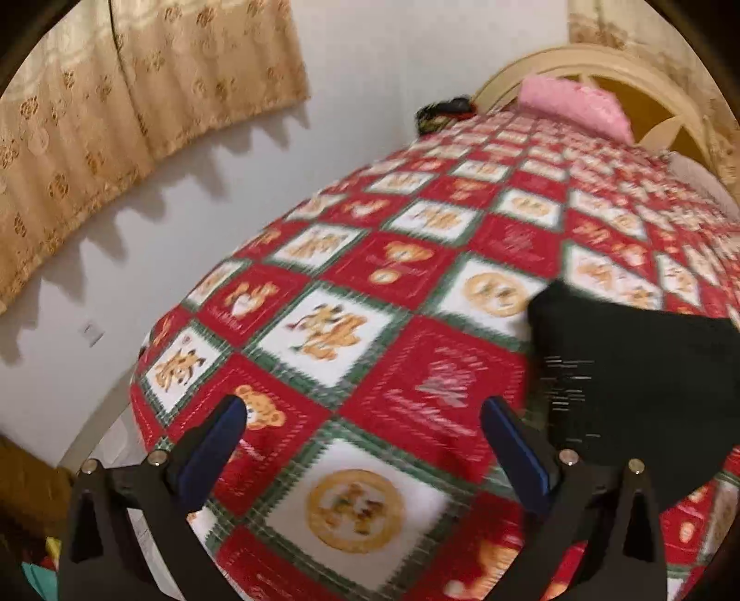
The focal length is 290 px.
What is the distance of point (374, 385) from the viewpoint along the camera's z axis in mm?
172

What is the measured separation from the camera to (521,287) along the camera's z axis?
0.21m

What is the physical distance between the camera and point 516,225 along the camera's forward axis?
0.891 feet

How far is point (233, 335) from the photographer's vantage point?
8.59 inches

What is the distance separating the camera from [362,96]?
1189 mm

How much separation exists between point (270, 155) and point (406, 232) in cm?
100.2

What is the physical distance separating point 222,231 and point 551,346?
111.4 cm

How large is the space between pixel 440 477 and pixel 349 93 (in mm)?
1573

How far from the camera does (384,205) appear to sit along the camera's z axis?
33.3cm

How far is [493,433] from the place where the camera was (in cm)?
9.1

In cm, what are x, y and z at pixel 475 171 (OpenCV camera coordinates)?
(18.1, -22.9, 38.1)

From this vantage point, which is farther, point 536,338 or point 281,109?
point 281,109

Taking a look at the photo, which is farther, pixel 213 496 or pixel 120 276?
pixel 120 276

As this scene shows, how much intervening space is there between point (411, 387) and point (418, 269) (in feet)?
0.36

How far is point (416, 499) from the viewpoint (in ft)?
0.41

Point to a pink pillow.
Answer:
[574,107]

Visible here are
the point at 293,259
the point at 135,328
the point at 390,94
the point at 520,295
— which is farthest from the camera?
the point at 390,94

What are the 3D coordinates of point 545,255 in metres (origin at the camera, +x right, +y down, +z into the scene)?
(0.185, -0.060, 0.235)
